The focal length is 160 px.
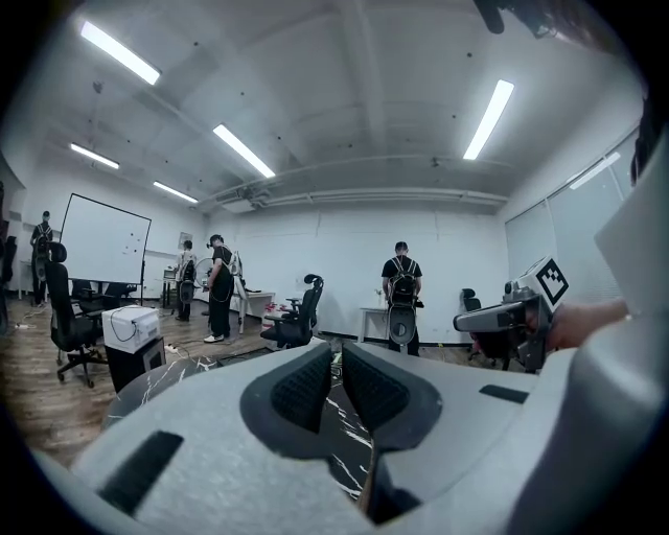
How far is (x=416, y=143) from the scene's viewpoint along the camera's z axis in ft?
8.03

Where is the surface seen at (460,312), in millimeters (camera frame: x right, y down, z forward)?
(2383, 880, 2451)

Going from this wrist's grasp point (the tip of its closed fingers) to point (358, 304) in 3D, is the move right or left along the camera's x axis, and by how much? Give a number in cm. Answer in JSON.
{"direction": "right", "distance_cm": 46.1}

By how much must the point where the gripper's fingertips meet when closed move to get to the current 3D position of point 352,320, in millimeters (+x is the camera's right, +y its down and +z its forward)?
(361, 1015, 2909)

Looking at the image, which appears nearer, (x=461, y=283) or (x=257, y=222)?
(x=461, y=283)

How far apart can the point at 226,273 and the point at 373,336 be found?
286.0 centimetres

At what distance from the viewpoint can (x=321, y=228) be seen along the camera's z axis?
349.3 centimetres

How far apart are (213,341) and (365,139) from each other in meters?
4.53

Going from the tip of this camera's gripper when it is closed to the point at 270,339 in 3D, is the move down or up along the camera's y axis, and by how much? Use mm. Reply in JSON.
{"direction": "down", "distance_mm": 802}

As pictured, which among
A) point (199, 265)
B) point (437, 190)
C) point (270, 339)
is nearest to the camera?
point (270, 339)

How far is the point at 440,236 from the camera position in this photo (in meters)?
2.76

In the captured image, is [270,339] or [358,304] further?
[358,304]

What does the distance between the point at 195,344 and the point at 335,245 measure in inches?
121.32

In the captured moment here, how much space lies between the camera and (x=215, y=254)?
214.2cm

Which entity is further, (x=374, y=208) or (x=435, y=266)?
(x=374, y=208)

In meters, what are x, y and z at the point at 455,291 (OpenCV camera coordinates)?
(2.287, 0.465, 2.540)

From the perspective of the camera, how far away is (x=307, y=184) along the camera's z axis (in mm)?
3630

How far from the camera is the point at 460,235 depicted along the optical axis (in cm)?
264.3

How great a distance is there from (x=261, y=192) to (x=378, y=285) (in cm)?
341.9

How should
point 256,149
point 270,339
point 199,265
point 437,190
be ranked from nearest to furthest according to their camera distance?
point 270,339
point 437,190
point 256,149
point 199,265

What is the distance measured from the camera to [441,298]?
2.60 meters

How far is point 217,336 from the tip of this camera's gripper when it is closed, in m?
2.99

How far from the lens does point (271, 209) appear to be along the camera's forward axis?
4009 mm

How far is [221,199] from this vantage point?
347.9cm

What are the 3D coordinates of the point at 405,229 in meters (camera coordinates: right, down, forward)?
(1.428, -0.750, 2.978)

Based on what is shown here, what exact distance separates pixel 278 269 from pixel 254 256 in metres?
0.89

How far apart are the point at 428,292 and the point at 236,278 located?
344.6cm
